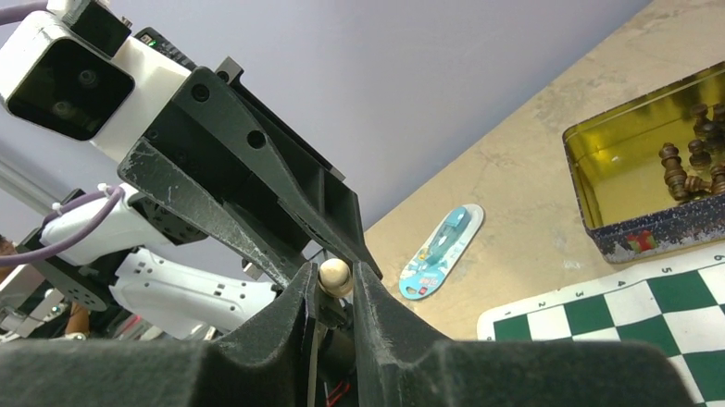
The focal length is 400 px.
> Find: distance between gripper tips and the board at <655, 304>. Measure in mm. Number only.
340
